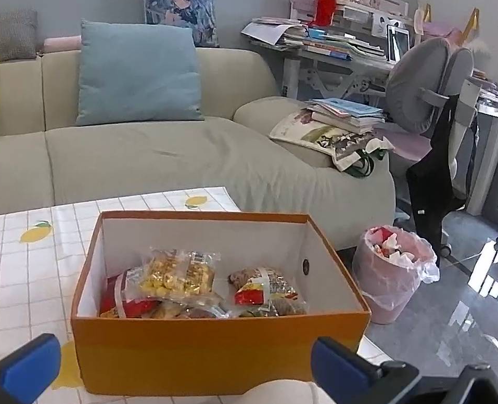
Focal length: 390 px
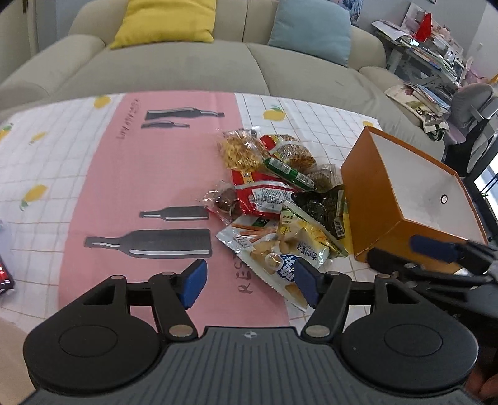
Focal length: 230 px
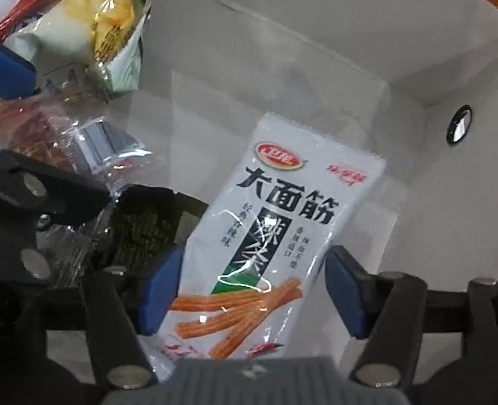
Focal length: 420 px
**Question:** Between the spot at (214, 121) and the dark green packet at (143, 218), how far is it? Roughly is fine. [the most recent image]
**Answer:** 8 centimetres.

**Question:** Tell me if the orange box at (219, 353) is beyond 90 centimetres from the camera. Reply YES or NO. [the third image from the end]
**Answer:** NO.

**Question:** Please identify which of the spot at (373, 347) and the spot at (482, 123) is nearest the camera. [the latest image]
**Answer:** The spot at (373, 347).

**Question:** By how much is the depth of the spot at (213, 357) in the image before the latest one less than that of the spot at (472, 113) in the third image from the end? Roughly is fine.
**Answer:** 115 centimetres.

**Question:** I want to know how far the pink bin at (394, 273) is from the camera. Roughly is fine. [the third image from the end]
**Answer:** 102 centimetres.

